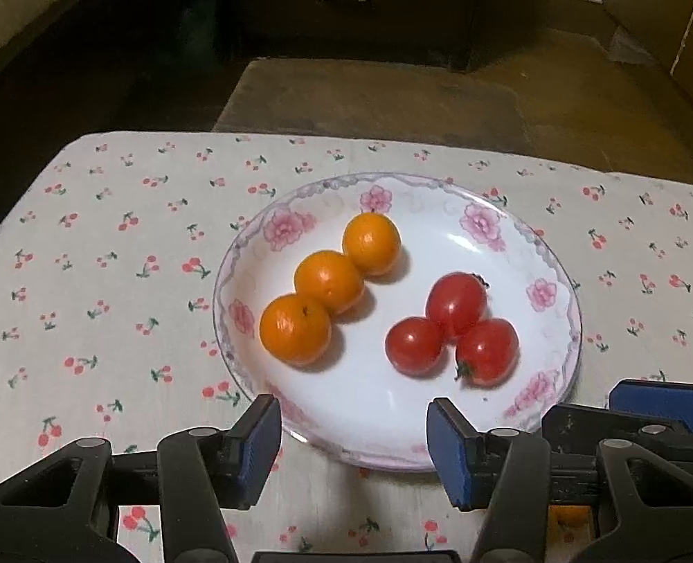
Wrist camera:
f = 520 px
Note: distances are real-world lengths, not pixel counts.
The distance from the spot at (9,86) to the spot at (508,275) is 438 mm.
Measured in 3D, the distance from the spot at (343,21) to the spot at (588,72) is 638 mm.
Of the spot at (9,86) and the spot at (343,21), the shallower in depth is the spot at (9,86).
